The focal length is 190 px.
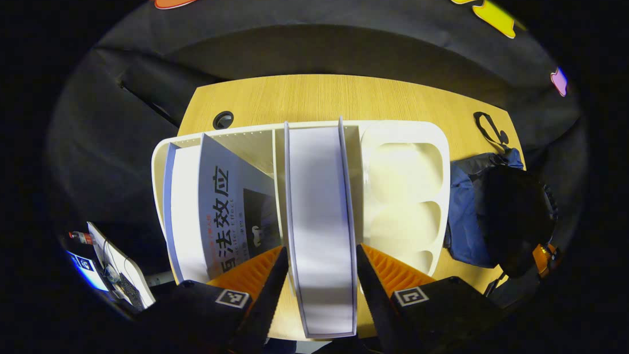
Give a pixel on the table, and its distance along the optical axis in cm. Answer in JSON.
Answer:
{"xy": [313, 96], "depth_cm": 38.9}

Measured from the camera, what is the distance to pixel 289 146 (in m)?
0.127

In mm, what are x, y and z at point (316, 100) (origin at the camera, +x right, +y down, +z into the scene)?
(2, -197, 386)

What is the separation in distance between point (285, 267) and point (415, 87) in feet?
1.705

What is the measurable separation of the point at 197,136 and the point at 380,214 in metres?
0.203

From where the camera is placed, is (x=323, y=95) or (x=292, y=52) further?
(x=323, y=95)

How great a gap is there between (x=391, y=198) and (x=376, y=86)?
1.206 ft

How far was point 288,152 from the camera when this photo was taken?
125 millimetres

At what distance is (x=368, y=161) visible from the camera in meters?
0.159

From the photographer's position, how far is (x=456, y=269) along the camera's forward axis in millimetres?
284

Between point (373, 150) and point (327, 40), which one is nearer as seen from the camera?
point (373, 150)

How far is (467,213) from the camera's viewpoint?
0.285m

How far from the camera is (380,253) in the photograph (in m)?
0.125

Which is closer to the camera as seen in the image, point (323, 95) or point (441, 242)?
point (441, 242)

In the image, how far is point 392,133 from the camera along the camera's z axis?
154 millimetres

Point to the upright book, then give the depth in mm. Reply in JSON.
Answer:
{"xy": [320, 222], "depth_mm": 117}

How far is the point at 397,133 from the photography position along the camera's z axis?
153 millimetres

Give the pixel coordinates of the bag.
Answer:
(496, 215)

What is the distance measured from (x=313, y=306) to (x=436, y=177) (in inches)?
6.91

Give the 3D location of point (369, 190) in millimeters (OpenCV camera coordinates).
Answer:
(50, 14, 161)
